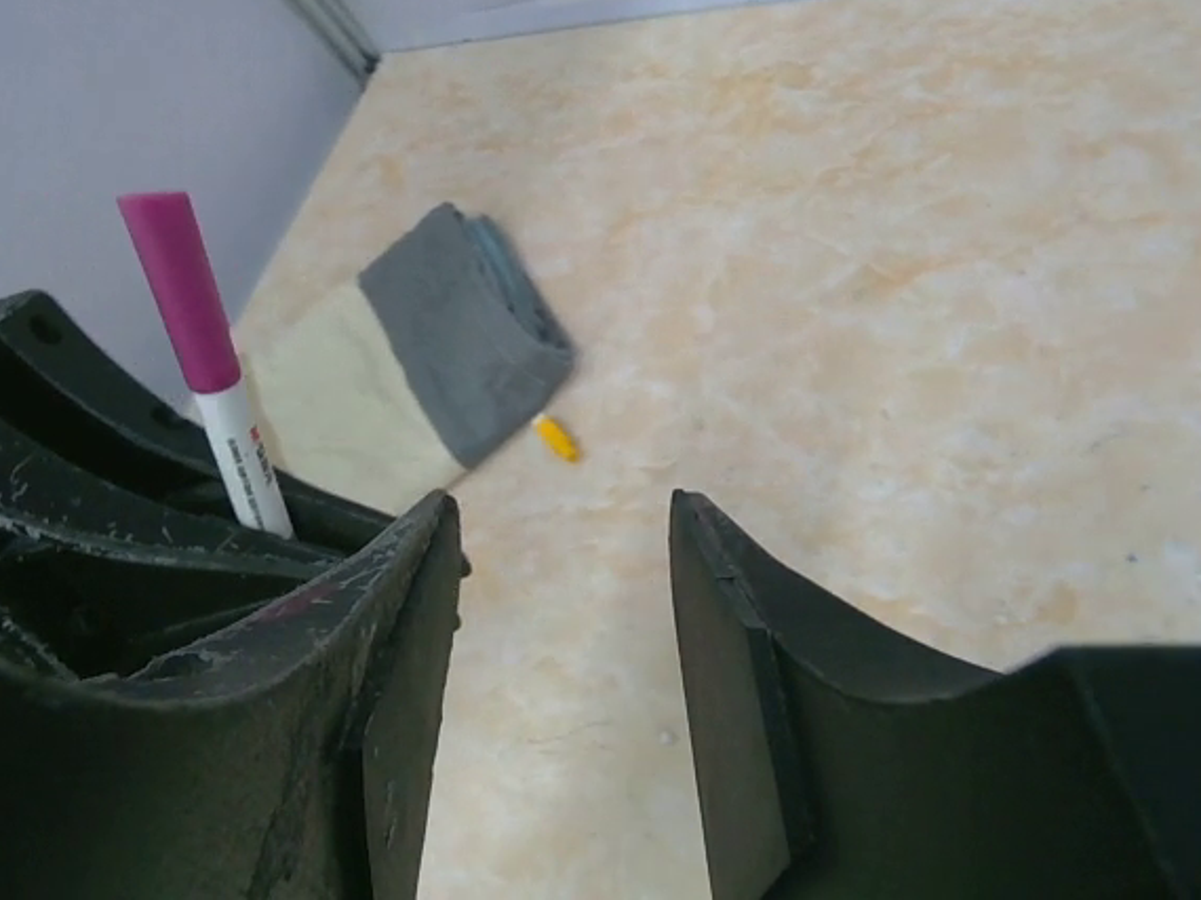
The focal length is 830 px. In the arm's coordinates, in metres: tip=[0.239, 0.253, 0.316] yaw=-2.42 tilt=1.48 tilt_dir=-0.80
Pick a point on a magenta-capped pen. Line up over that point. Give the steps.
Magenta-capped pen: pixel (163, 230)
Spot straight below the gripper: (861, 780)
Error right in the image: about -0.054 m
Error up in the image: about 0.042 m
Image right, in the arm's axes = (cos(yaw), sin(yaw)) = (cos(-2.42), sin(-2.42)) = (-0.751, -0.661)
Image up, in the arm's axes = (-sin(yaw), cos(yaw)) = (0.661, -0.751)
Move = error right * image right + error up * image up = -0.054 * (-0.751, -0.661) + 0.042 * (0.661, -0.751) = (0.068, 0.004) m
Goal = tip + move = (0.239, 0.253) + (0.068, 0.004) = (0.307, 0.257) m
Length of the move = sqrt(0.068^2 + 0.004^2) = 0.068 m
Lined up before the move (within 0.02 m)? 0.068 >= 0.02, so no
